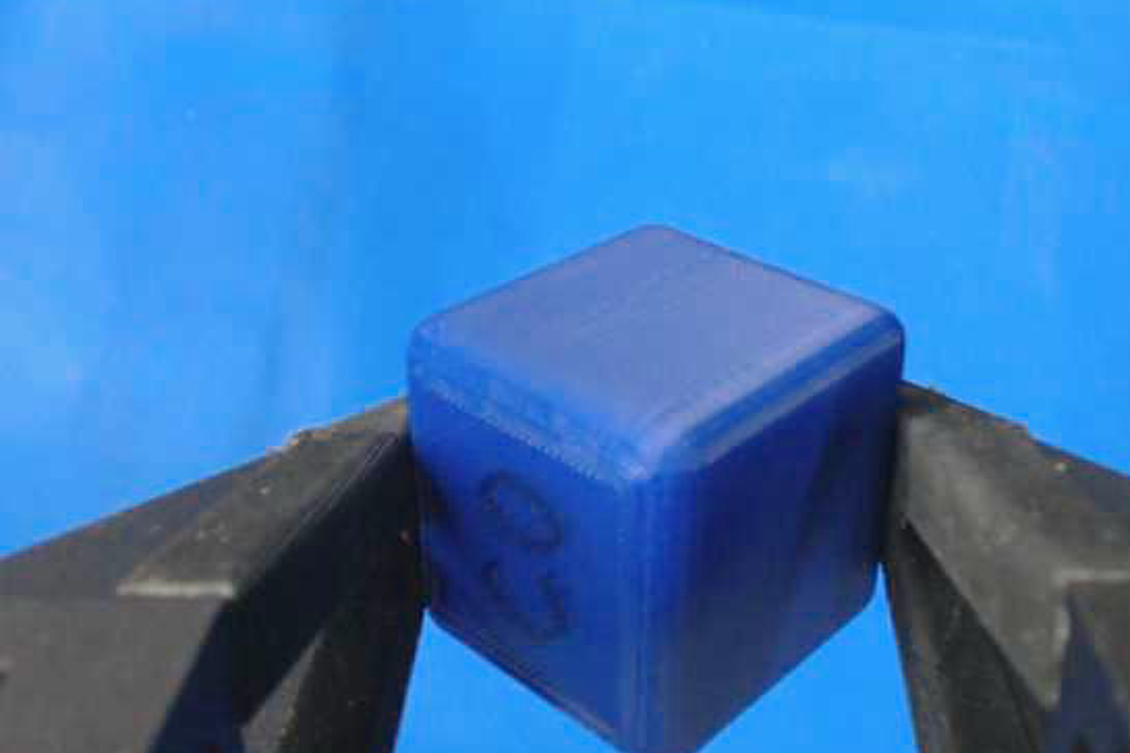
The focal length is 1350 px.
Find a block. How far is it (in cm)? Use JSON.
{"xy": [652, 424], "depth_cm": 12.2}
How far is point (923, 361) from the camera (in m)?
0.429
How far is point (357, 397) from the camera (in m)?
0.411
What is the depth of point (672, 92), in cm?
46.8
